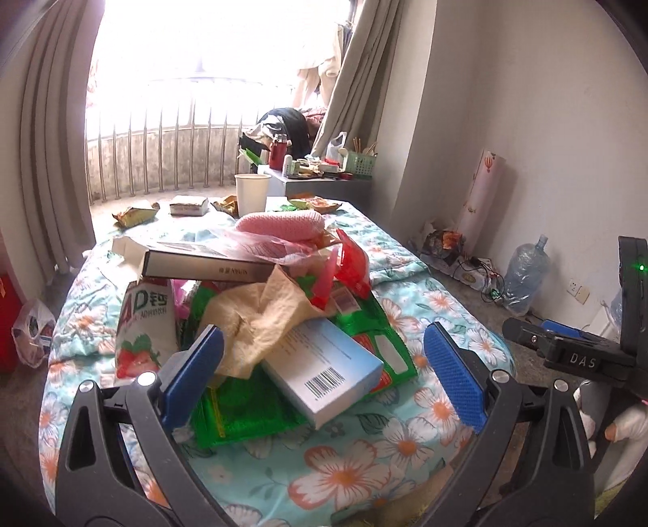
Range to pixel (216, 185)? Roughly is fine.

216 cm

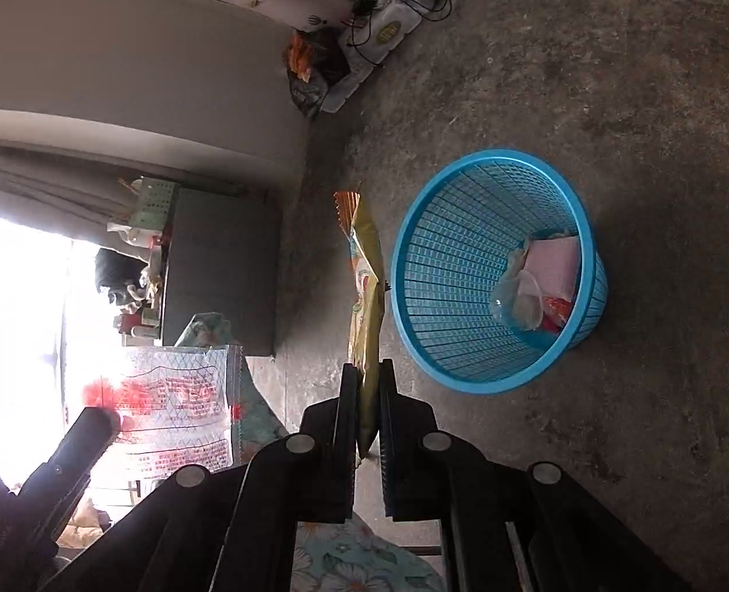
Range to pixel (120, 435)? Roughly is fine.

13 cm

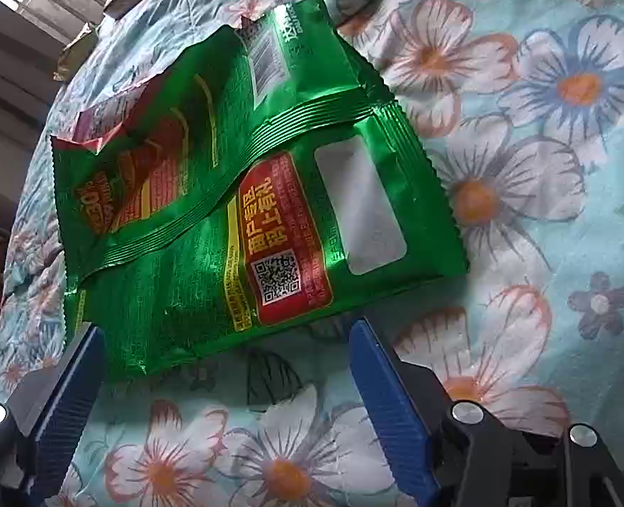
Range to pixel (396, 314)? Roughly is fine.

14 cm

